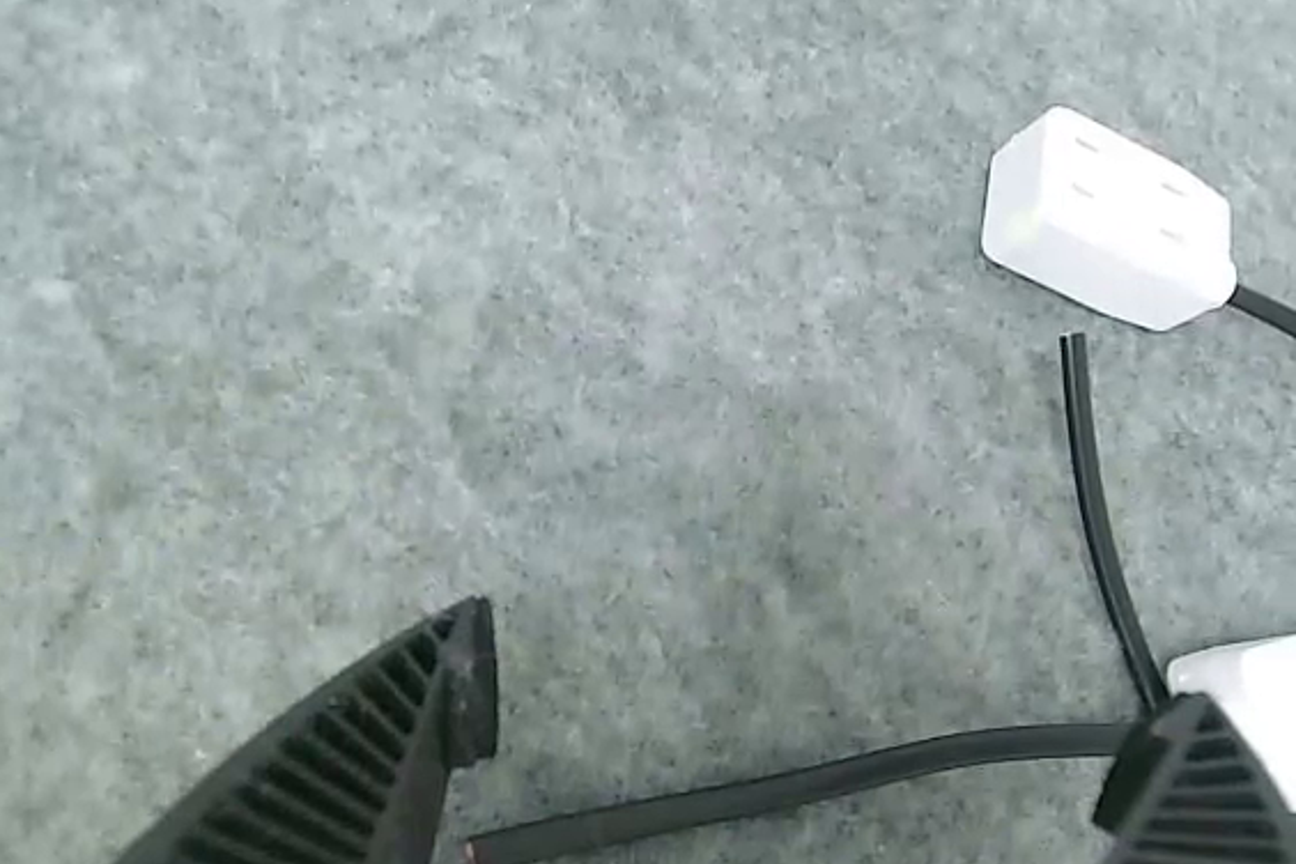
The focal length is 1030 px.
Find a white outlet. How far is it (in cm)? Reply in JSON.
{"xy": [1108, 217], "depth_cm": 20.7}
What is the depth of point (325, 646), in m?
0.150
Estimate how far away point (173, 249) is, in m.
0.163
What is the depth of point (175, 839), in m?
0.087
